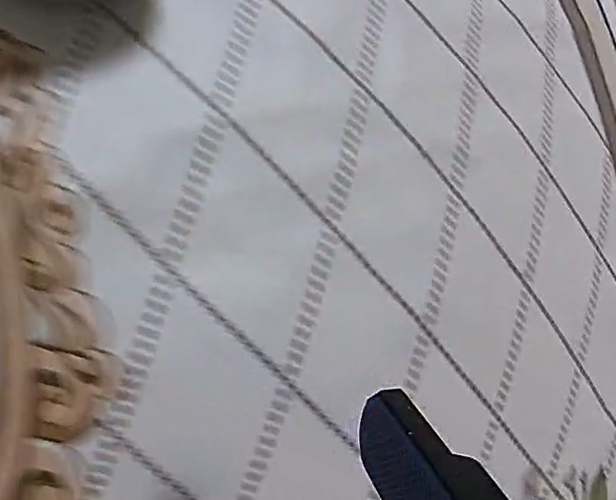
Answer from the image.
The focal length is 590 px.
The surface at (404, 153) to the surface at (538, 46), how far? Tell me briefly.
Approximately 5.0in.
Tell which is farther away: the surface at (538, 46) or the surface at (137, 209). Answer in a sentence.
I think the surface at (538, 46).
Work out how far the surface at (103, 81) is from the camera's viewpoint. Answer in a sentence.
It's about 8.0in away.
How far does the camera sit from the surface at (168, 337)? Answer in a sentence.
I'd estimate 8.1in.
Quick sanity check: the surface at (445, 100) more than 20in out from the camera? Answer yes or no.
no
